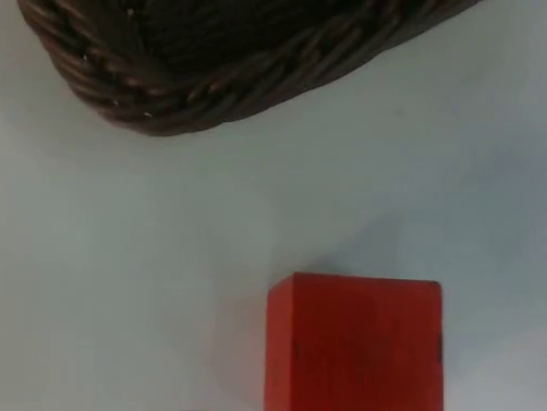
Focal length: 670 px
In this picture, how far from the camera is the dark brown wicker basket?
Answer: 19.4 centimeters
